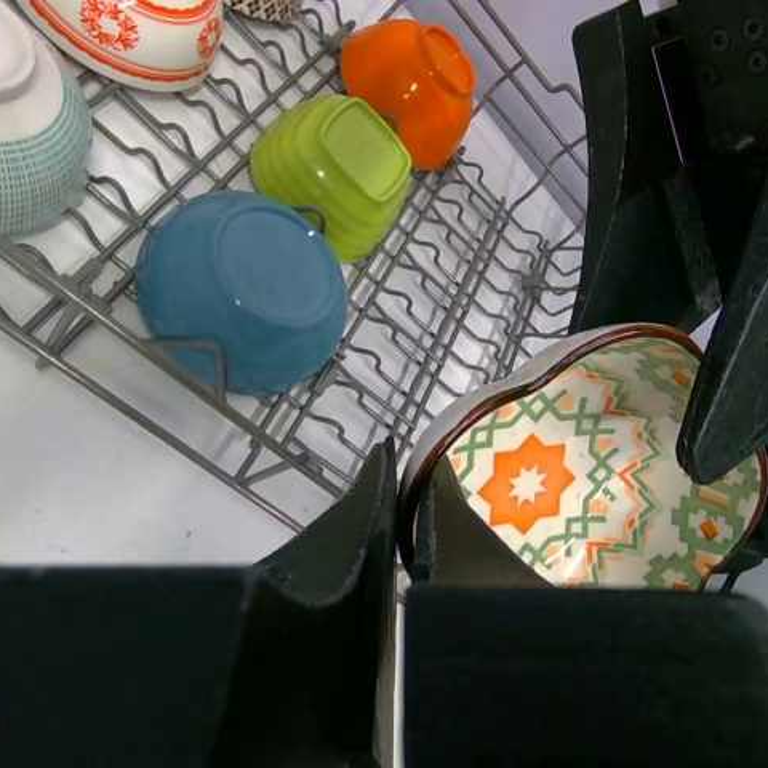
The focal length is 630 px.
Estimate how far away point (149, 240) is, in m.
0.31
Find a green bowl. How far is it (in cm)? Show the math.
Position in the image: (333, 167)
Edge pixels: (277, 117), (396, 219)
Span in the image = √((396 - 277)² + (219 - 117)²) = 157 px
True span ≈ 9.5 cm
Depth = focal length × true span / span in the image = 630 × 9.5 / 157 = 38.1 cm
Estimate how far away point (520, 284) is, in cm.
54.7
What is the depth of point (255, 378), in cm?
32.2
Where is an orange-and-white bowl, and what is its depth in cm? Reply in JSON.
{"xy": [135, 32], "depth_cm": 31.6}
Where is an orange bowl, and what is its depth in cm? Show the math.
Position in the image: (407, 84)
Edge pixels: (367, 28), (465, 135)
Span in the image = √((465 - 367)² + (135 - 28)²) = 145 px
True span ≈ 10.2 cm
Depth = focal length × true span / span in the image = 630 × 10.2 / 145 = 44.3 cm
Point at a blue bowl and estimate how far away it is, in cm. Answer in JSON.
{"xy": [247, 288], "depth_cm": 30.6}
